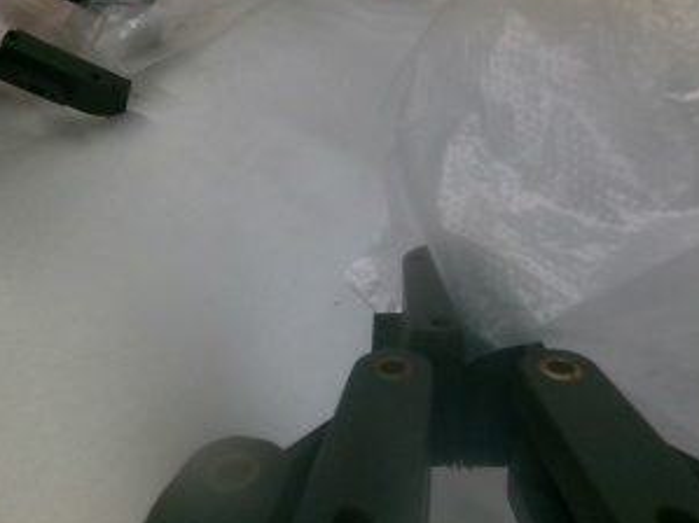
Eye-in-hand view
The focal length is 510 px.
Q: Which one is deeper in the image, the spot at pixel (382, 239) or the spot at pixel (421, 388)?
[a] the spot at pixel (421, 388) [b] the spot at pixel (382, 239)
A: b
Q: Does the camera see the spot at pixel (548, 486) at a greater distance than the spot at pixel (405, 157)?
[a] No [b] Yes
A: a
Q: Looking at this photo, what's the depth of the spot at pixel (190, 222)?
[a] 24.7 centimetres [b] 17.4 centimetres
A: b
